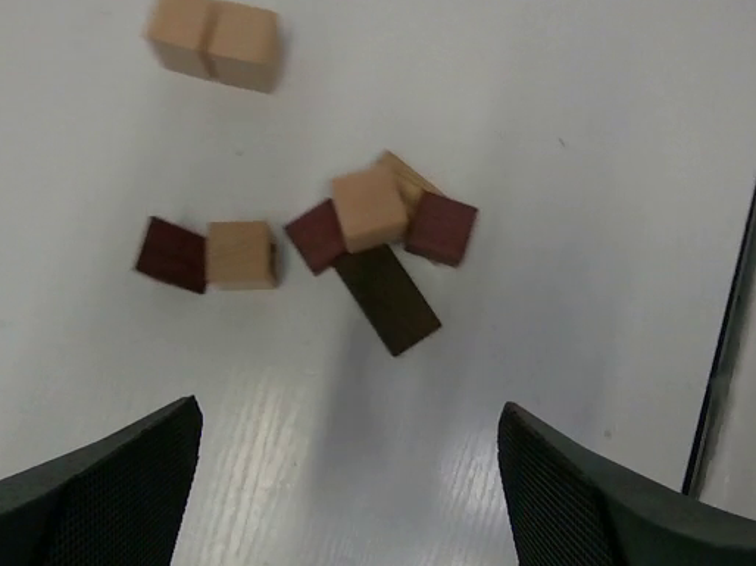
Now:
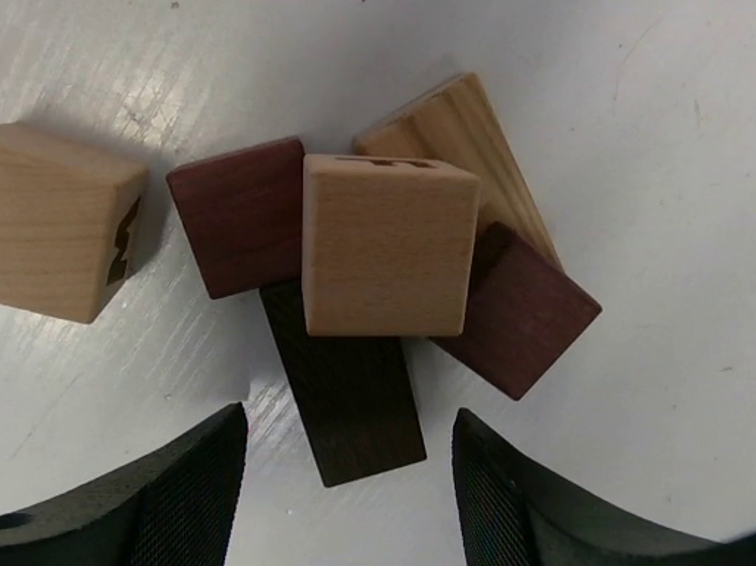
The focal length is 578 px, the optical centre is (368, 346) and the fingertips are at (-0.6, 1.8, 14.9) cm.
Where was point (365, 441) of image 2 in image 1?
[406, 323]
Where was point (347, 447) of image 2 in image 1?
[398, 329]
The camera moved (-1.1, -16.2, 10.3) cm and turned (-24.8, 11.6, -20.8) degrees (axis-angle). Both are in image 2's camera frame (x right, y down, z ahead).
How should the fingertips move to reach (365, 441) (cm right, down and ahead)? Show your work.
Same point in image 1: (406, 323)
Lens distortion: small
Without the rotation = (406, 323) rotated by (24.8, -11.6, 20.8) degrees = (343, 50)
Parallax in y = 50 - 441 = -391 px
Pixels from centre = 50 - 346 = -296 px
Depth = (focal length * move down - pixels from centre * move ahead) / parallax = (578 * (-16.2) - (-296) * 10.3) / (-391) = (-9363.6 - (-3048.8)) / (-391) = -6314.8 / (-391) = 16.2 cm
Right of the camera = (x - centre x) * depth / focal length = (365 - 368) * 16.2 / 578 = -0.1 cm
Down from the camera = (y - centre y) * depth / focal length = (441 - 346) * 16.2 / 578 = 2.7 cm
Offset = (right, down, depth) - fingertips = (-0.1, 2.7, 16.2) - (-0.6, 1.8, 14.9) = (0.5, 0.9, 1.3) cm
Between the fingers? maybe
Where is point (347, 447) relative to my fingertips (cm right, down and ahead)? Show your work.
Same point in image 1: (398, 329)
Lens distortion: small
Without the rotation = (398, 329) rotated by (24.8, -11.6, 20.8) degrees = (332, 53)
Parallax in y = 53 - 447 = -394 px
Pixels from centre = 53 - 346 = -293 px
Depth = (focal length * move down - pixels from centre * move ahead) / parallax = (578 * (-16.2) - (-293) * 10.3) / (-394) = (-9363.6 - (-3017.9)) / (-394) = -6345.7 / (-394) = 16.1 cm
Right of the camera = (x - centre x) * depth / focal length = (347 - 368) * 16.1 / 578 = -0.6 cm
Down from the camera = (y - centre y) * depth / focal length = (447 - 346) * 16.1 / 578 = 2.8 cm
Offset = (right, down, depth) - fingertips = (-0.6, 2.8, 16.1) - (-0.6, 1.8, 14.9) = (0.0, 1.0, 1.2) cm
Between the fingers? maybe
